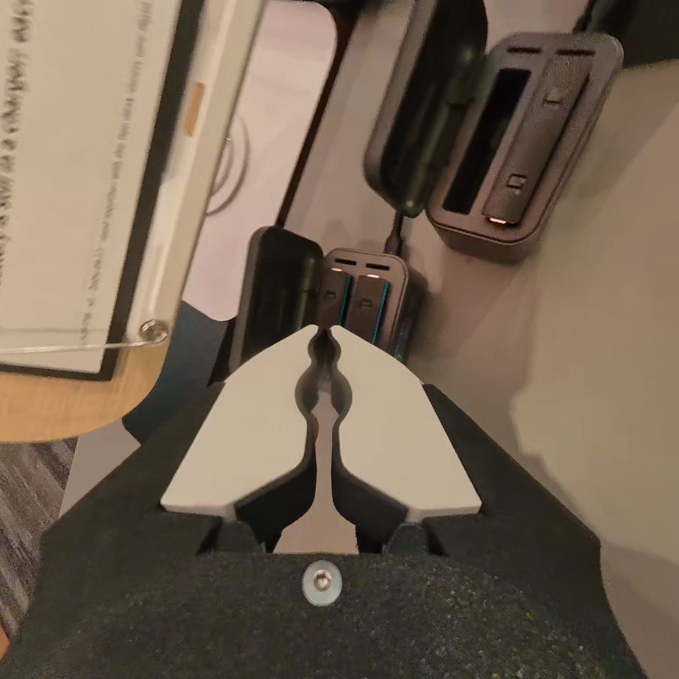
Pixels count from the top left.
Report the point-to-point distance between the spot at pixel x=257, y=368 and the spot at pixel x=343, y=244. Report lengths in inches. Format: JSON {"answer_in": 5.9}
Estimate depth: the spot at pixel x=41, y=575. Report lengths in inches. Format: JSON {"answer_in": 1.9}
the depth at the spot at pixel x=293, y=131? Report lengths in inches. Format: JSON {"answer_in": 9.3}
